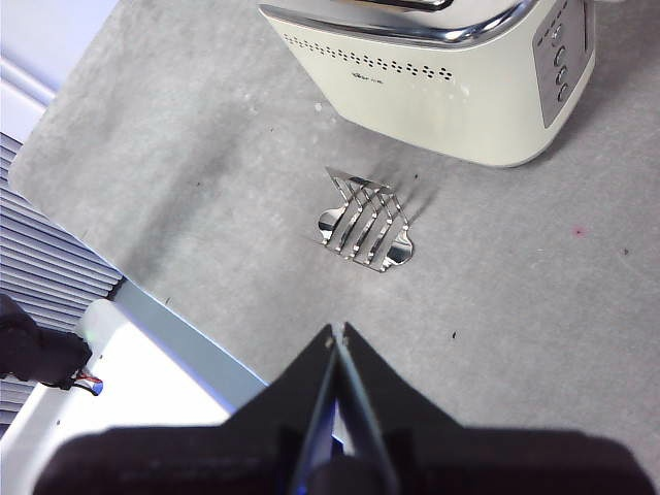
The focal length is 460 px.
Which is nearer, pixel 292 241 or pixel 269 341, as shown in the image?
pixel 269 341

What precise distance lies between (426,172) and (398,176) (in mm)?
29

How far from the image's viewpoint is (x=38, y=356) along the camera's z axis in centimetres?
56.3

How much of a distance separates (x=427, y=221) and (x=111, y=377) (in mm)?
420

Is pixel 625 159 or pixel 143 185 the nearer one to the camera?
pixel 625 159

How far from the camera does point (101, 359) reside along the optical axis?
1.918ft

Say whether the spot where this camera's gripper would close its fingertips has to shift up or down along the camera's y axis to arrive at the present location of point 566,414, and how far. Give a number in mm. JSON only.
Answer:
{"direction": "down", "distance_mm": 94}

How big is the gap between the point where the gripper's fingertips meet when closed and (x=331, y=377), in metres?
0.02

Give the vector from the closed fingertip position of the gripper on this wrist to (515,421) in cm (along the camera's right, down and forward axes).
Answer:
(13.4, 10.5, 23.4)

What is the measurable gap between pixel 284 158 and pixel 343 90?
0.15 meters

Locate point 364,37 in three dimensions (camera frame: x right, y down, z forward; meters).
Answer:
(0.019, -0.147, 0.330)

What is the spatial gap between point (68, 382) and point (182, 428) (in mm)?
652

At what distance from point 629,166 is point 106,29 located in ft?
2.94

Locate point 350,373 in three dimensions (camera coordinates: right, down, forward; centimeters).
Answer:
(0.3, 2.8, 10.1)

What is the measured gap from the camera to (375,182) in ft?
1.61

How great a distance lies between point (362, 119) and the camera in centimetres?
47.9

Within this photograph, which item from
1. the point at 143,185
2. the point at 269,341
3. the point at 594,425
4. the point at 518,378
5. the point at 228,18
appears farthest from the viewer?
the point at 228,18

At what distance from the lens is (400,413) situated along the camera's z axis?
83 millimetres

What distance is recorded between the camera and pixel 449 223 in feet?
1.44

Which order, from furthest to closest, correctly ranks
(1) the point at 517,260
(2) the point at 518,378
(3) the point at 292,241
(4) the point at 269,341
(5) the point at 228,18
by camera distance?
(5) the point at 228,18 > (3) the point at 292,241 > (4) the point at 269,341 > (1) the point at 517,260 > (2) the point at 518,378

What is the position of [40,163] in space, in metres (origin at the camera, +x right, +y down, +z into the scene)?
(-0.515, -0.143, 0.808)

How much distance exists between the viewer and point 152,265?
23.46 inches

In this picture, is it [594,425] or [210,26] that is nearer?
[594,425]

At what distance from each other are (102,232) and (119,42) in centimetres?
38.8

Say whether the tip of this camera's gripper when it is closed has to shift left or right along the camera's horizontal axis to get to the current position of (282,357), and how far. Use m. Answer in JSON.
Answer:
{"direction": "left", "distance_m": 0.058}

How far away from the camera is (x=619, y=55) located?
421 mm

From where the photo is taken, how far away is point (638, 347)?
1.113ft
